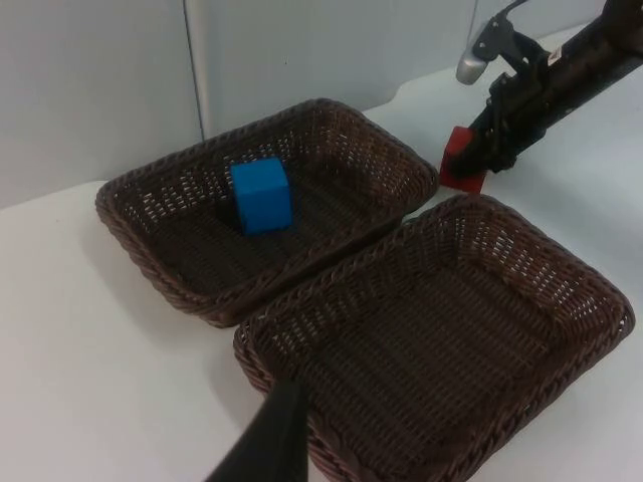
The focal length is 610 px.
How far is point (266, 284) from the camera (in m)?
0.498
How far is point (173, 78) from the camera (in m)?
0.651
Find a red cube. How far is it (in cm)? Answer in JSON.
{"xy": [462, 182], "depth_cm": 67.4}
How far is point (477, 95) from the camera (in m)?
0.825
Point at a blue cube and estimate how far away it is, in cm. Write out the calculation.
Pixel: (260, 196)
Opposite edges: (256, 160), (269, 231)
Span in the image = sqrt((269 - 256)^2 + (231 - 160)^2) = 72 px
Physical span: about 6.9 cm
Depth = focal length * physical span / span in the image = 610 * 6.9 / 72 = 58.5 cm
